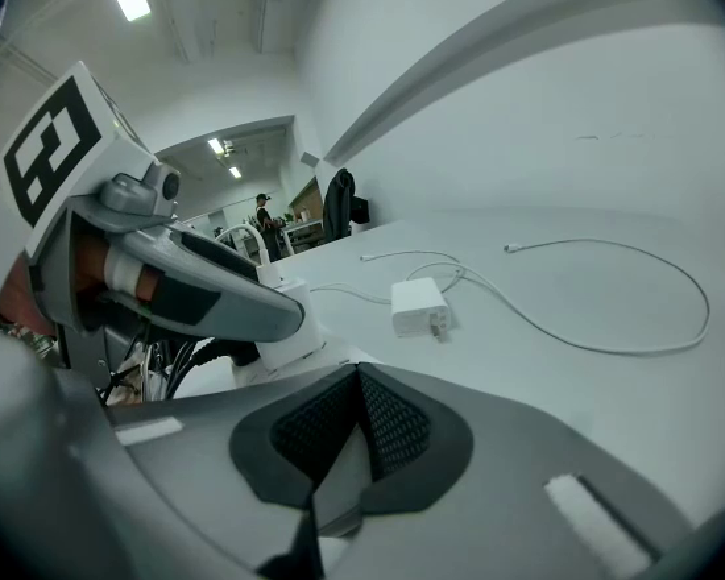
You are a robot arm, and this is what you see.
Input: What's the distance from my viewpoint to the surface at (435, 206) in meters? A rough figure will do. Reply in plain English.
Output: 1.1 meters, roughly.
Input: Compute the depth of the surface at (340, 95) in camera coordinates. Give it in meters. A rough figure will do. Reply in plain English.
Output: It's 1.2 meters away.
Input: camera to the surface at (451, 202) distance pls
Give it in meters. A rough figure will do. Reply in plain English.
Output: It's roughly 1.0 meters from the lens.
Input: For this image, is the camera closer to the surface at (309, 131) or not, when compared with the surface at (299, 204)? (yes/no)
Output: Yes
